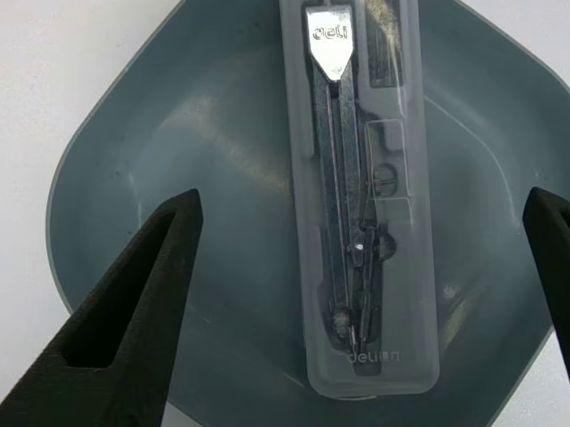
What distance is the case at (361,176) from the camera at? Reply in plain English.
Judging by eye, the case at (361,176) is 14.1 cm from the camera.
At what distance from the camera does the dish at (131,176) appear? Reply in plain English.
The distance between the camera and the dish at (131,176) comes out to 15.7 cm.
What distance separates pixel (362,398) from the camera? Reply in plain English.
Judging by eye, pixel (362,398) is 14.4 cm from the camera.
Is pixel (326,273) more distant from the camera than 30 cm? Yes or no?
No.
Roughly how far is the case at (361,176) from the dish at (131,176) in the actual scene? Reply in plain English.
The distance separating the case at (361,176) and the dish at (131,176) is roughly 6.7 cm.
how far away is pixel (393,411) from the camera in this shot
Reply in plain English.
From where the picture was taken, pixel (393,411) is about 14.7 cm away.
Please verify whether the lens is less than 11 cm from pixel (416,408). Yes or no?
No.
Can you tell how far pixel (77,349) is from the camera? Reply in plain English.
Relative to the camera, pixel (77,349) sits at a depth of 7.9 cm.
